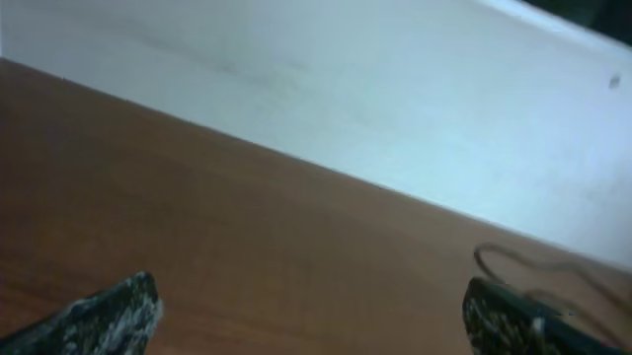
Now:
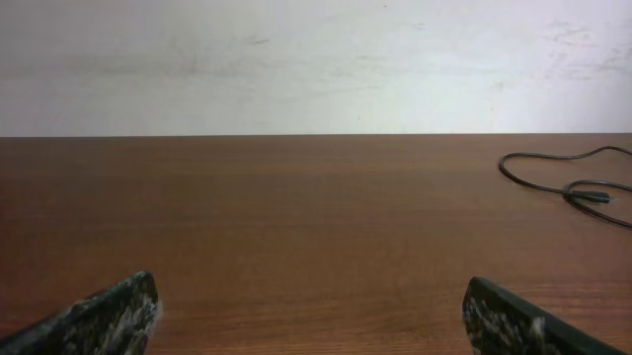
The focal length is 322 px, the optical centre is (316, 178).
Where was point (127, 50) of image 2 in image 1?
[178, 31]
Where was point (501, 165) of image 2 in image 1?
[477, 252]
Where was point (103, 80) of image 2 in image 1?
[143, 48]
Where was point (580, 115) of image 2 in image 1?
[556, 229]
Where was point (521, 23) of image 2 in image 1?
[532, 133]
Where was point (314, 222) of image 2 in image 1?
[298, 251]
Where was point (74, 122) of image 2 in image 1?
[100, 76]
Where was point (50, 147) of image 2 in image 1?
[68, 91]
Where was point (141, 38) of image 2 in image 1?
[195, 26]
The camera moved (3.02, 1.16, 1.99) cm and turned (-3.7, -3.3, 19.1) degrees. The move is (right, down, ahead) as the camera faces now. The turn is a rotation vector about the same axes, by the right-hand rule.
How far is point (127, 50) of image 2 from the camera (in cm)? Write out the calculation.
In image 1: (178, 31)
Lens distortion: small
With the camera's turn undone = (178, 31) rotated by (3.7, 3.3, -19.1) degrees = (152, 61)
Disparity in x = 152 − 127 = 25 px
Pixels from centre = 152 − 316 = -164 px
Depth = (focal length × move right − pixels from centre × move ahead) ÷ disparity = (322 × 3.02 − (-164) × 1.99) ÷ 25 = (972.44 − (-326.36)) ÷ 25 = 1298.8 ÷ 25 = 52.0 cm
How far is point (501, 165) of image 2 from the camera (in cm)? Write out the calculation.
In image 1: (477, 252)
Lens distortion: small
With the camera's turn undone = (477, 252) rotated by (3.7, 3.3, -19.1) degrees = (512, 172)
Disparity in x = 512 − 501 = 11 px
Pixels from centre = 512 − 316 = 196 px
Depth = (focal length × move right − pixels from centre × move ahead) ÷ disparity = (322 × 3.02 − 196 × 1.99) ÷ 11 = (972.44 − 390.04) ÷ 11 = 582.4 ÷ 11 = 52.9 cm
